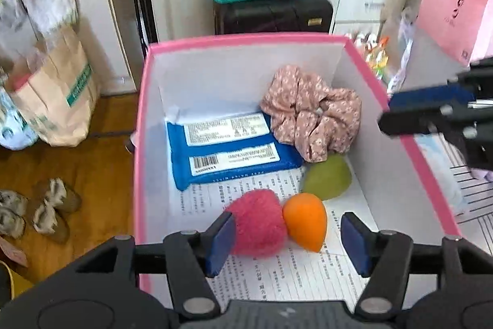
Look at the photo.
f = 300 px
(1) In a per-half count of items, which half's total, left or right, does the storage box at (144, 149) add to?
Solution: left
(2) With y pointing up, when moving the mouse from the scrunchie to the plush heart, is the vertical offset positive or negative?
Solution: negative
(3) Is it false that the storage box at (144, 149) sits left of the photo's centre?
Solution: no
